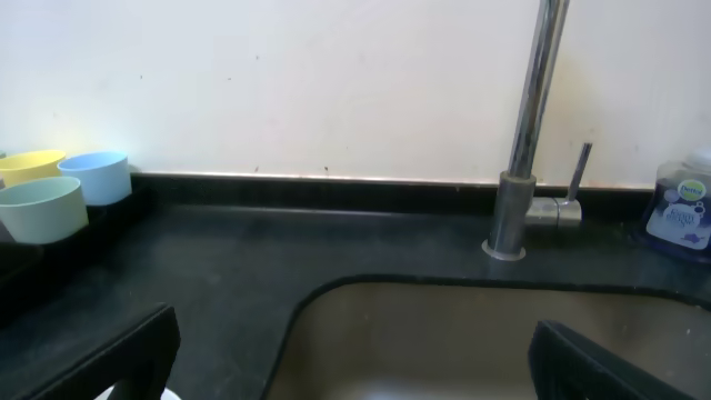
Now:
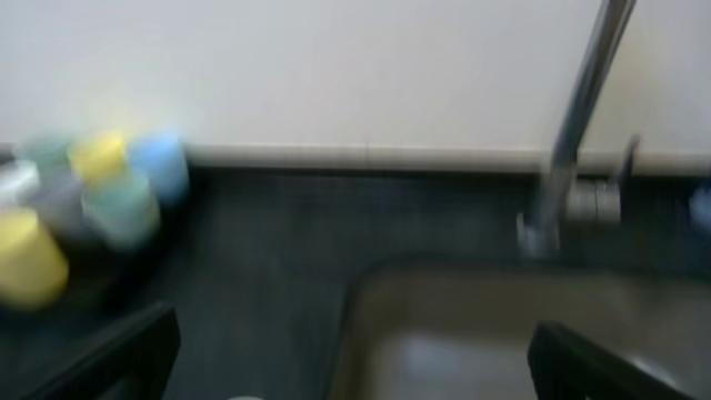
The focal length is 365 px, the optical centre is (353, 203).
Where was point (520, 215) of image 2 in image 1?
[483, 235]
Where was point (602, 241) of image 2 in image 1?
[568, 259]
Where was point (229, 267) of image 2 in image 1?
[159, 280]
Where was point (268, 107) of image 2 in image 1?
[226, 124]
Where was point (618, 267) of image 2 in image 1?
[587, 280]
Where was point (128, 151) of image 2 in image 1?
[66, 161]
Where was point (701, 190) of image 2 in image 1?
[653, 210]
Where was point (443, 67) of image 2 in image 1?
[401, 87]
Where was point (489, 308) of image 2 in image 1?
[455, 323]
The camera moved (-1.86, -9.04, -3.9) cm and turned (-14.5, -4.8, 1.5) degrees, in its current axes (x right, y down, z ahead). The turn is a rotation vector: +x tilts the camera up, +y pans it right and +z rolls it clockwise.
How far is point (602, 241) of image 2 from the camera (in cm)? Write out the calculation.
In image 1: (568, 259)
Lens distortion: small
With the camera's turn undone = (568, 259) rotated by (14.5, 4.8, -1.5) degrees = (611, 160)
Disparity in y = 160 - 241 = -81 px
Pixels from centre = 160 - 203 = -43 px
Depth = (focal length * move down - pixels from centre * move ahead) / disparity = (365 * (-9.04) - (-43) * (-3.9)) / (-81) = (-3299.6 - 167.7) / (-81) = -3467.3 / (-81) = 42.8 cm
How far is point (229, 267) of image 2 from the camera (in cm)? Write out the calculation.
In image 1: (159, 280)
Lens distortion: small
With the camera's turn undone = (159, 280) rotated by (14.5, 4.8, -1.5) degrees = (201, 190)
Disparity in y = 190 - 267 = -77 px
Pixels from centre = 190 - 203 = -13 px
Depth = (focal length * move down - pixels from centre * move ahead) / disparity = (365 * (-9.04) - (-13) * (-3.9)) / (-77) = (-3299.6 - 50.7) / (-77) = -3350.3 / (-77) = 43.5 cm
